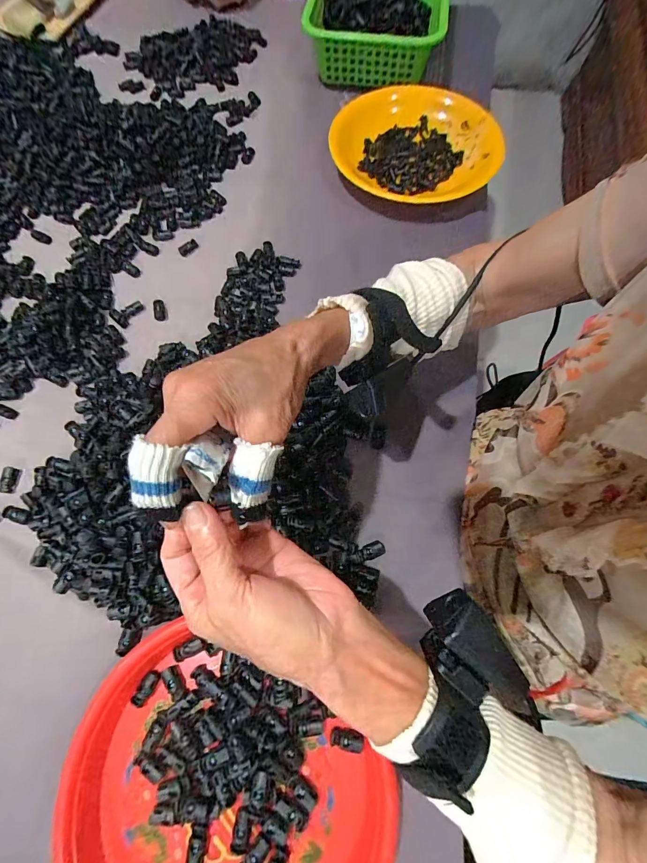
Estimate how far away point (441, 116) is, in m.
0.520
